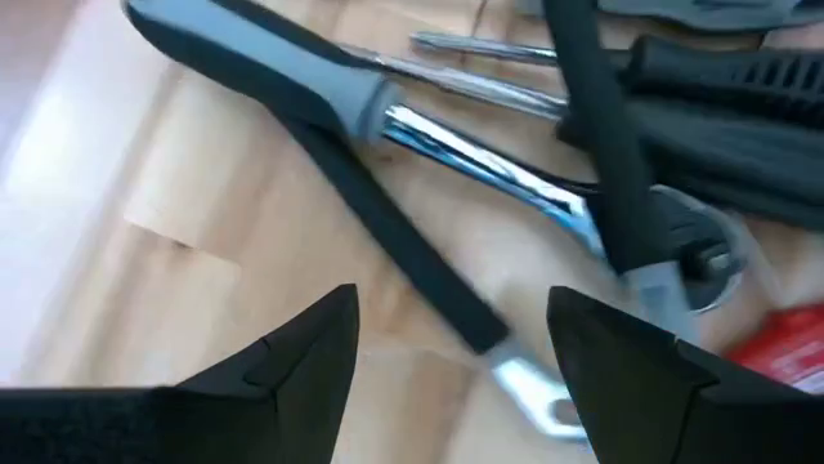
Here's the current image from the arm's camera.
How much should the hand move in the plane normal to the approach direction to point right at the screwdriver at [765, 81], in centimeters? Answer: Right: 9.4 cm, then up: 5.5 cm.
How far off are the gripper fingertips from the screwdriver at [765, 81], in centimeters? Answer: 11.5 cm.
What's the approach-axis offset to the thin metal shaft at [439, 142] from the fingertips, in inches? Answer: 1.3 in.
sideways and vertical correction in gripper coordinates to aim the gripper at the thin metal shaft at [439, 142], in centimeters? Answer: Left: 0.4 cm, then up: 3.7 cm.
